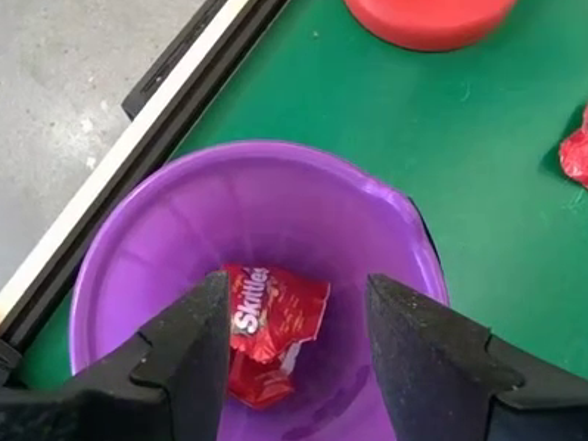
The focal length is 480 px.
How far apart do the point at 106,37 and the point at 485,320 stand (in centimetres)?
129.0

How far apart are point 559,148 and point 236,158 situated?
26.9cm

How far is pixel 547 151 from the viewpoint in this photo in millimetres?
377

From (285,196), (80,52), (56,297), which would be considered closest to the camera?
(285,196)

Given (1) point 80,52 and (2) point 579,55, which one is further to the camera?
(1) point 80,52

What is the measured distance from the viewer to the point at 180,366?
0.206ft

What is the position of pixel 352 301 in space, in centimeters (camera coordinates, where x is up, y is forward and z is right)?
(-5.1, 30.9, 3.7)

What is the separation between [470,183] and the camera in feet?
1.212

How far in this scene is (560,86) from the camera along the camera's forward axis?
38.8cm

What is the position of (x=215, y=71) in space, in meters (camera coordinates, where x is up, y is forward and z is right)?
(0.116, 0.367, -0.061)

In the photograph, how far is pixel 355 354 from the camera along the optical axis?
0.300 metres

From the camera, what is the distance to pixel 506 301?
13.87 inches

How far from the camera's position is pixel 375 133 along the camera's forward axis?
375 millimetres

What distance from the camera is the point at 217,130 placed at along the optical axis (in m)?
0.371

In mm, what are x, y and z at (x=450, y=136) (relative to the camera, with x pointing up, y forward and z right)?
(65, 377, 119)

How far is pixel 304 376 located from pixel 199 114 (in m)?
0.210

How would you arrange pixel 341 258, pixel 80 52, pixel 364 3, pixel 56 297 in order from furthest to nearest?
pixel 80 52, pixel 364 3, pixel 56 297, pixel 341 258

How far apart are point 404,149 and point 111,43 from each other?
3.861 ft

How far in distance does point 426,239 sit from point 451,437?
0.154 metres

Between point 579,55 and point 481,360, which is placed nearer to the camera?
point 481,360

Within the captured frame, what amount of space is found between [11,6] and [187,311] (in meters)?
1.601

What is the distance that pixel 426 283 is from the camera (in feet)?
0.717

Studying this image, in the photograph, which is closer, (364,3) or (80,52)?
(364,3)
